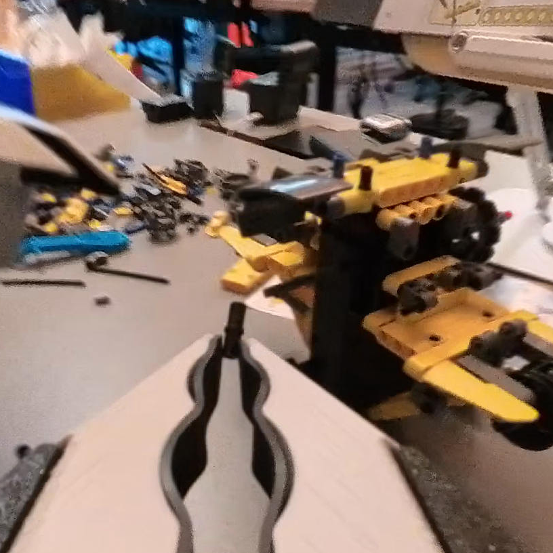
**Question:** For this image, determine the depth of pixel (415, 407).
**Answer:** Pixel (415, 407) sits about 25.0 cm away.

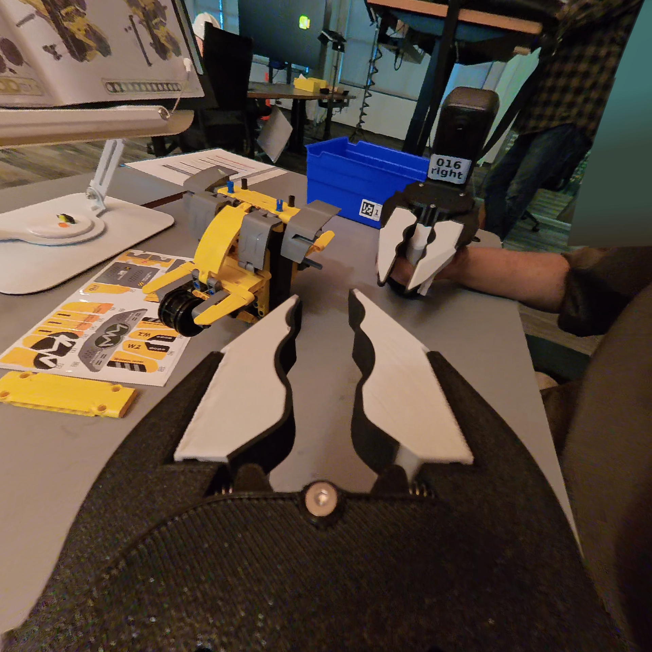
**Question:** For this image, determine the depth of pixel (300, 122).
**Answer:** Pixel (300, 122) sits about 373.6 cm away.

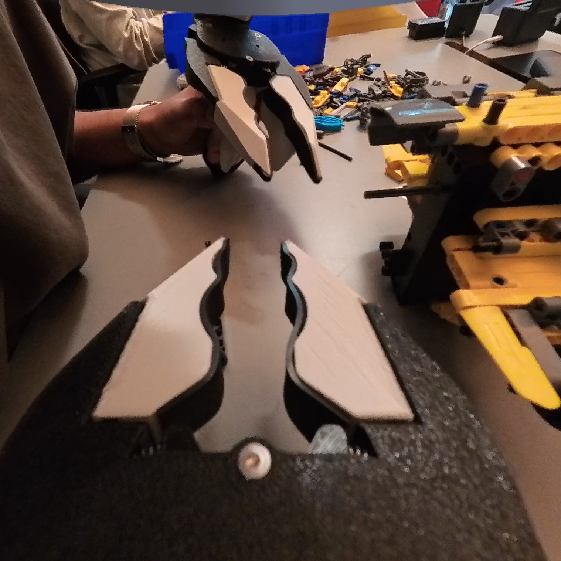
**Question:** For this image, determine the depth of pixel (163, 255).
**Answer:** Pixel (163, 255) sits about 25.6 cm away.

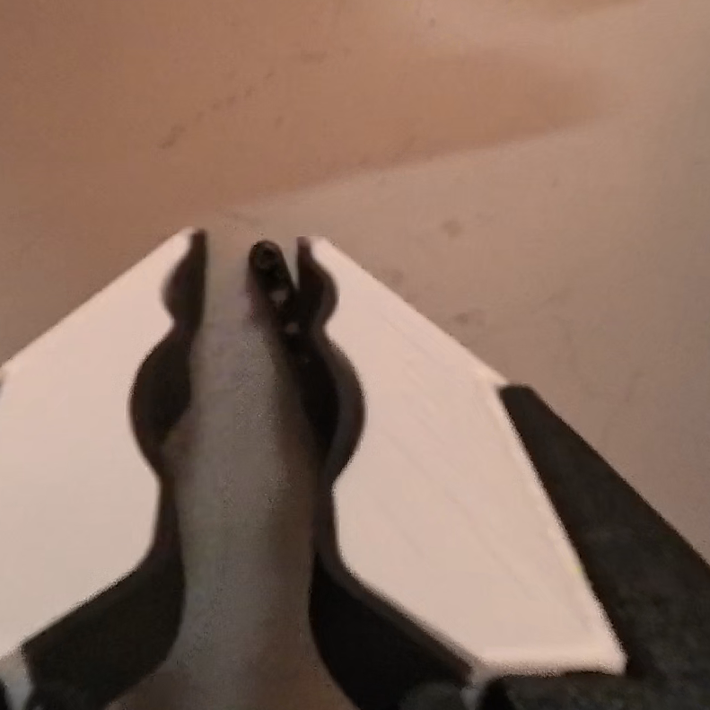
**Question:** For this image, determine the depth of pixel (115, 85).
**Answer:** Pixel (115, 85) sits about 15.4 cm away.

